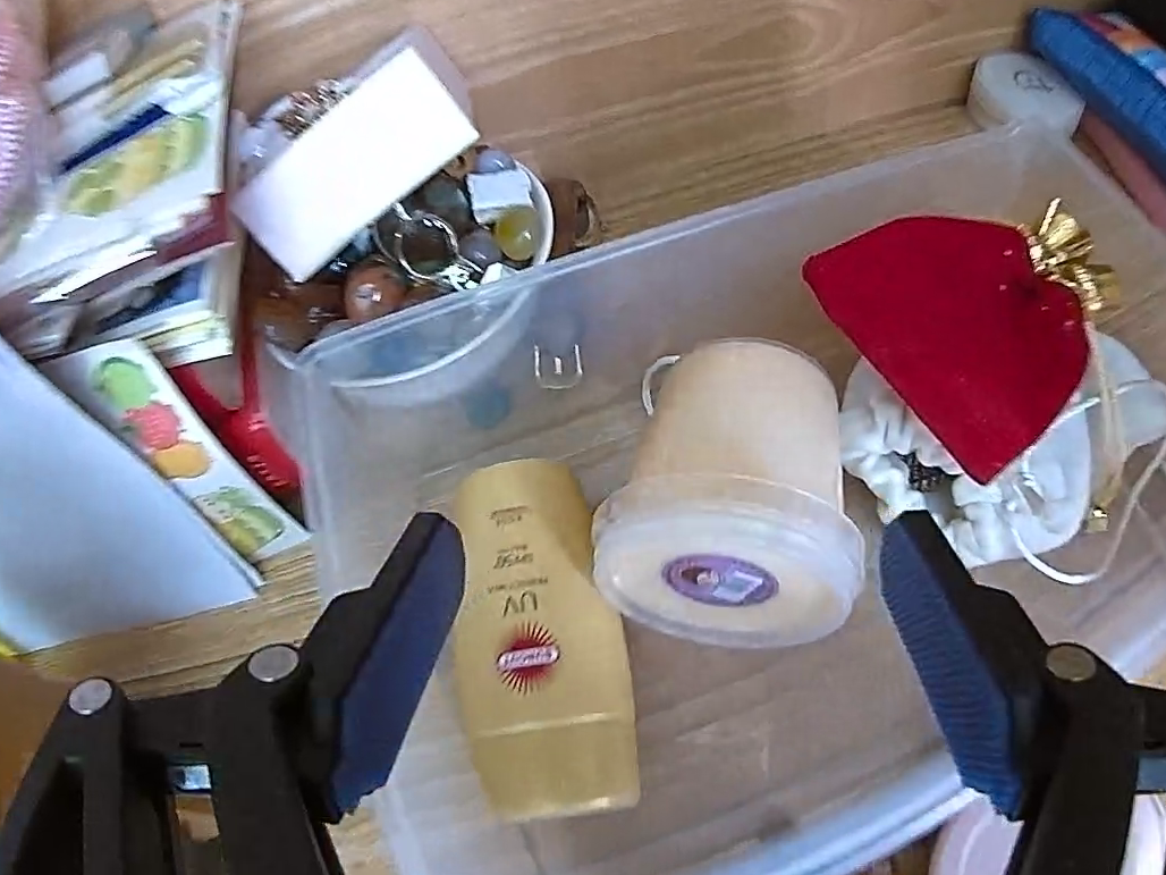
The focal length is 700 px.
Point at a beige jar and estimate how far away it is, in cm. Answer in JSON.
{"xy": [738, 484], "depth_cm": 15.0}
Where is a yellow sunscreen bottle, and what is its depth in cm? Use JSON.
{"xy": [540, 631], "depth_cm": 16.9}
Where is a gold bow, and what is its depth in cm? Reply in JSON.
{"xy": [1069, 258], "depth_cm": 18.3}
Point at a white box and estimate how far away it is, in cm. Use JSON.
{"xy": [358, 166], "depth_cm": 17.7}
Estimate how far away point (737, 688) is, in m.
0.19
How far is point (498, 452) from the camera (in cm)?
23.6
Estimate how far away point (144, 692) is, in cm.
17.3
